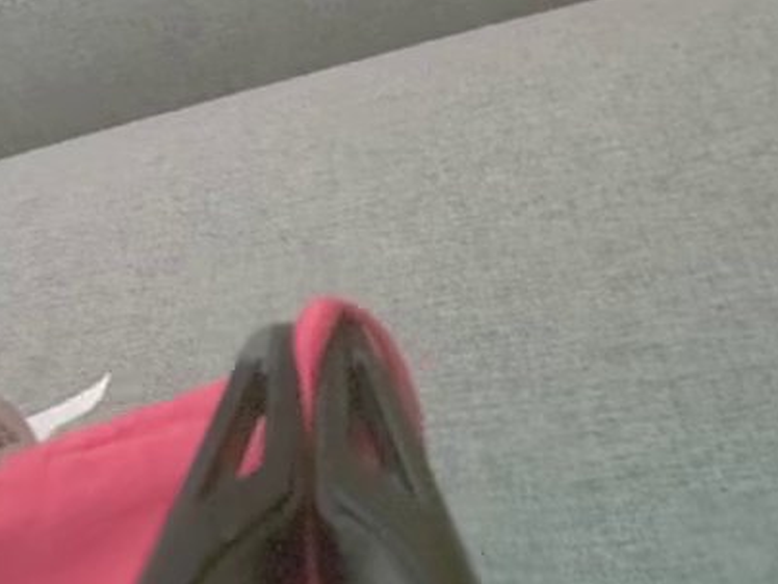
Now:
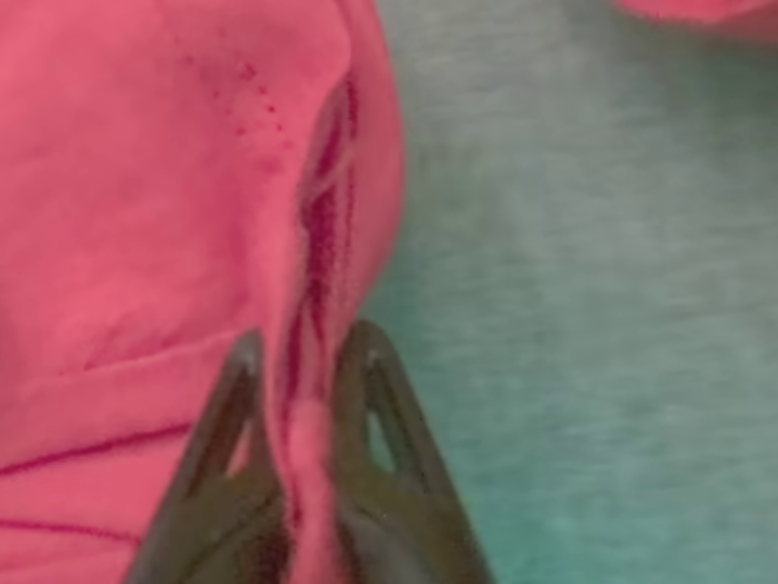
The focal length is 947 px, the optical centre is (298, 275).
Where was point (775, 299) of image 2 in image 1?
out of view
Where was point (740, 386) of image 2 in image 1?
out of view
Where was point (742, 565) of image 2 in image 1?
out of view
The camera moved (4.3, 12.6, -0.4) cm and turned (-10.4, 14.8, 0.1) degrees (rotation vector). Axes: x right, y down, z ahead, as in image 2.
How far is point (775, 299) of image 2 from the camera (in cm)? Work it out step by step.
Match in image 1: out of view, so can't triangulate
Estimated depth ≈ 12.3 cm
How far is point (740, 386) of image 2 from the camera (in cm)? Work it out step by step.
Match in image 1: out of view, so can't triangulate
Estimated depth ≈ 11.9 cm
